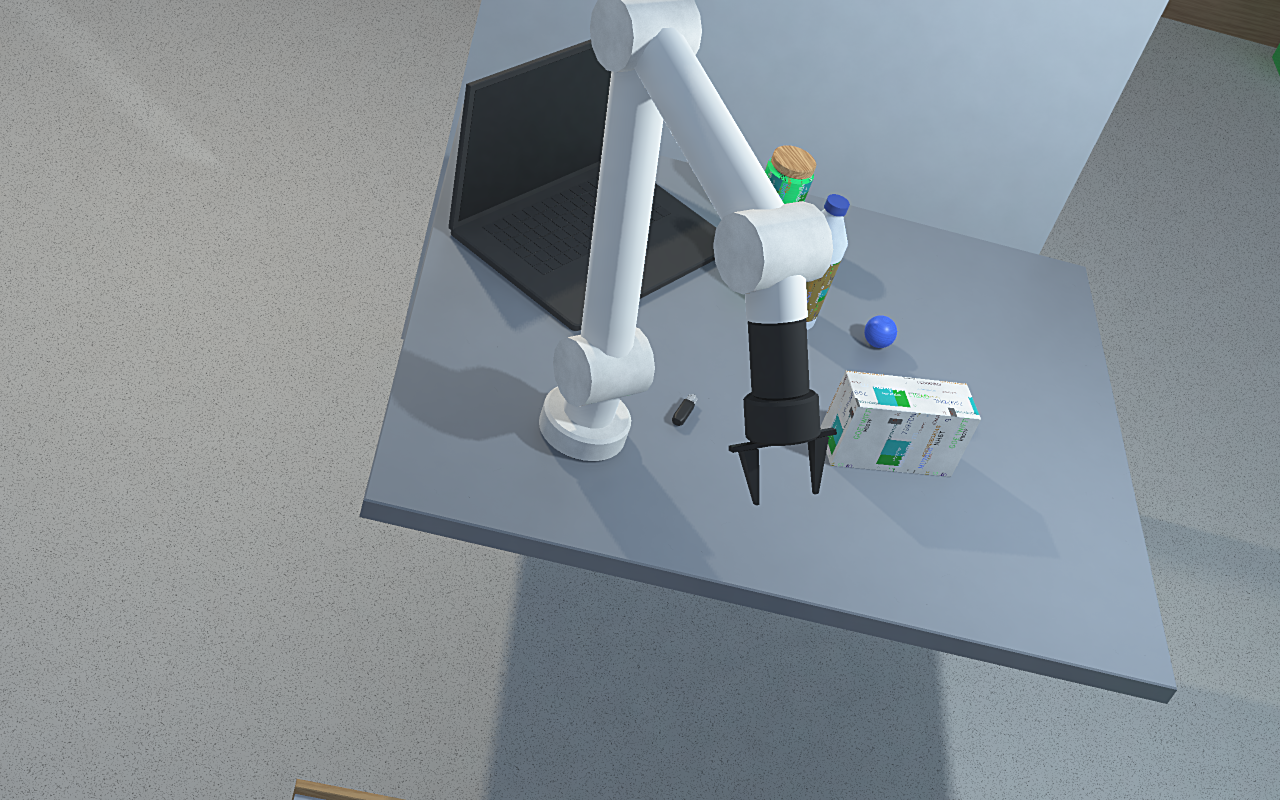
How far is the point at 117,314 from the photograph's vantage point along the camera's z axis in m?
3.049

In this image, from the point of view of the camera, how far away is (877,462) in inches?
88.66

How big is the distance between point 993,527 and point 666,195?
674mm

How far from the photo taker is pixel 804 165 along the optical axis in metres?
2.493

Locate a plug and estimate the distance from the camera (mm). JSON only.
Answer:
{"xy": [684, 410], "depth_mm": 2226}

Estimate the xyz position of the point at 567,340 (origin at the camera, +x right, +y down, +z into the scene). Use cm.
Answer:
(-8.2, -6.7, 207.4)

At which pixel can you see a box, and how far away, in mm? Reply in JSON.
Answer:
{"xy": [900, 424], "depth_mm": 2212}

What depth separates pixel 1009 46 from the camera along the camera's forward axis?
9.067 feet

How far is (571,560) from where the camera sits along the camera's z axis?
6.680 ft

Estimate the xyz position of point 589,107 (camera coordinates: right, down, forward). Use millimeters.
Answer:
(-68, -394, 2482)

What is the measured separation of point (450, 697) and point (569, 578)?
0.322m

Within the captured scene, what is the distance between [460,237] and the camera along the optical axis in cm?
237.3

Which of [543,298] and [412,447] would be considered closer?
[412,447]

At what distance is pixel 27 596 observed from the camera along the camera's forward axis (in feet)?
8.443

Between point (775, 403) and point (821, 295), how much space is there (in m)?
0.617

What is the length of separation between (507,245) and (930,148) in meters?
0.829

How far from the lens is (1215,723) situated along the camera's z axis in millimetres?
3021

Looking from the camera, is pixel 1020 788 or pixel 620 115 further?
pixel 1020 788

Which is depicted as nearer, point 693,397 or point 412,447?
point 412,447
